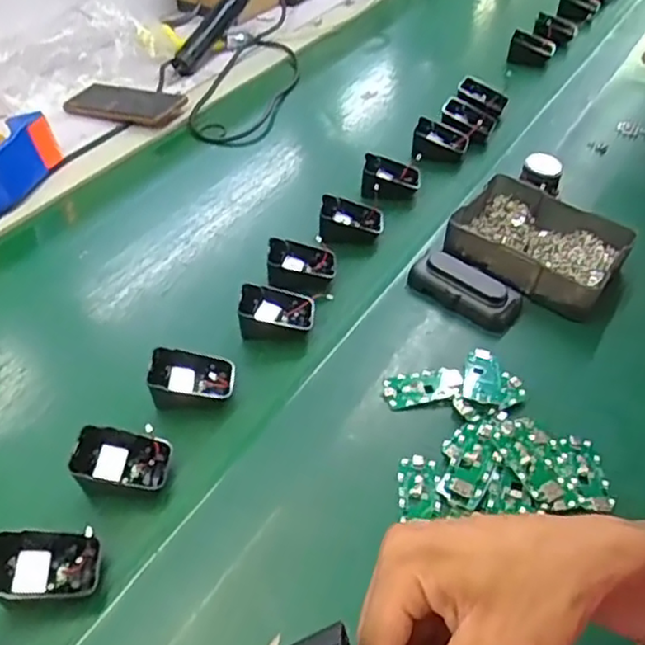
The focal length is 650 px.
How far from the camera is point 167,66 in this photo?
991 mm

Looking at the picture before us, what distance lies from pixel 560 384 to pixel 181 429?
0.32 metres

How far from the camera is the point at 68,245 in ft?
2.77

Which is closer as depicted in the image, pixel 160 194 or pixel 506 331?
pixel 506 331

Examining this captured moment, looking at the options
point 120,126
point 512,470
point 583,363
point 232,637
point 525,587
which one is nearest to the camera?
point 525,587

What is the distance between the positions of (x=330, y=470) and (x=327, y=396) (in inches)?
2.75

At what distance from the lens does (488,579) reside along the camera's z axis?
0.26 m

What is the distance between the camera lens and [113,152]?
0.86 metres

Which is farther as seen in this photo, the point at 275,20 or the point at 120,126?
the point at 275,20

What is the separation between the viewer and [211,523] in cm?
47.6

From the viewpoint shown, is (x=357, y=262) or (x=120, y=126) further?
(x=120, y=126)

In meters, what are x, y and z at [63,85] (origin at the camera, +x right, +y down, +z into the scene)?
(-0.379, -0.347, 0.948)

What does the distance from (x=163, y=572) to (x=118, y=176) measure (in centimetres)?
56.8

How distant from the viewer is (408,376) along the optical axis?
558 millimetres

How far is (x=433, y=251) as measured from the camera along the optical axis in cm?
64.1

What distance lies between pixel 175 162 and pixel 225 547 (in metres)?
0.57

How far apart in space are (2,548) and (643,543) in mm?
382

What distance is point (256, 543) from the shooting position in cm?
46.1

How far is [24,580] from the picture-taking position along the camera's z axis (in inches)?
16.97

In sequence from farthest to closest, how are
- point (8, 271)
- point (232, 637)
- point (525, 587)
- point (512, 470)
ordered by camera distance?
point (8, 271), point (512, 470), point (232, 637), point (525, 587)

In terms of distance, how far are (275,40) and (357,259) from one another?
0.56m

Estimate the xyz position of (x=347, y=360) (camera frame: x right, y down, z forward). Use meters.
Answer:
(0.023, 0.034, 0.581)

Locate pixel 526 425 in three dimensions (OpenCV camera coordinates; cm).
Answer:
(16.3, 8.2, 51.8)
